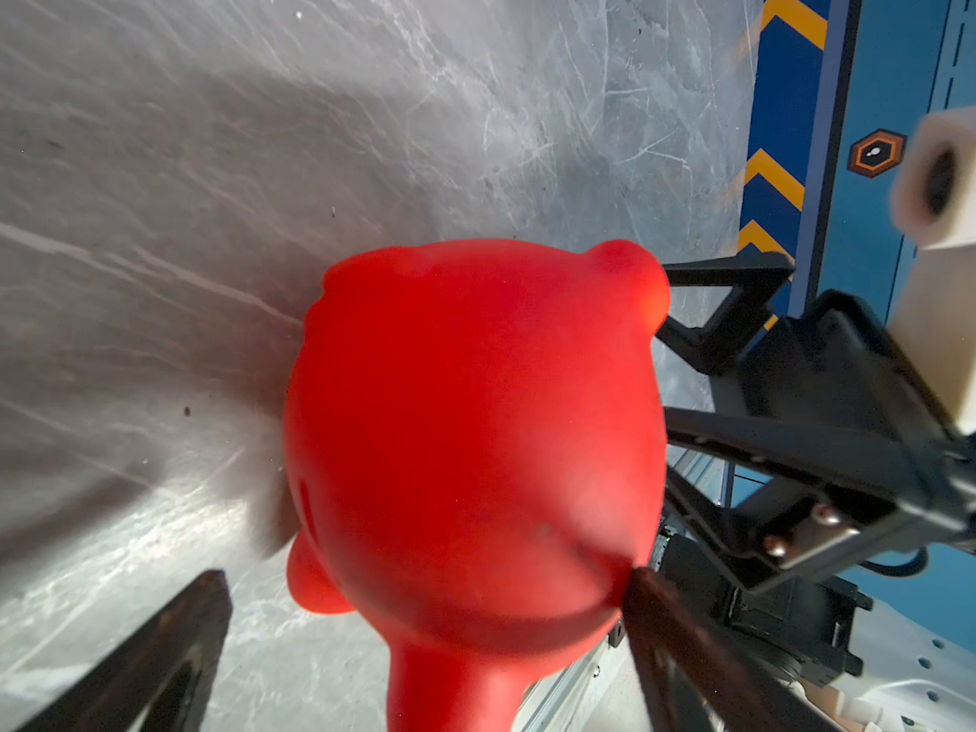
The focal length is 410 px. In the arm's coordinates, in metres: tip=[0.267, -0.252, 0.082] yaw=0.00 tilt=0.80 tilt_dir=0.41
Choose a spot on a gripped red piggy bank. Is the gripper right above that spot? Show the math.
Gripped red piggy bank: at (476, 425)
Where the gripper would land: (429, 591)
Error right in the picture ≈ 0.000 m
Error up in the picture ≈ 0.041 m
Picture right, in the arm's axes = (cos(yaw), sin(yaw)) = (cos(0.00), sin(0.00)) = (1.000, 0.000)
Picture up, in the arm's axes = (-sin(yaw), cos(yaw)) = (0.000, 1.000)
Move = error right · picture right + error up · picture up = 0.000 · (1.000, 0.000) + 0.041 · (0.000, 1.000) = (0.000, 0.041) m
Target = tip + move = (0.267, -0.252) + (0.000, 0.041) = (0.267, -0.211) m
Distance to move = √(0.000² + 0.041²) = 0.041 m
Lined up (within 0.02 m)? 0.041 ≥ 0.02, so no
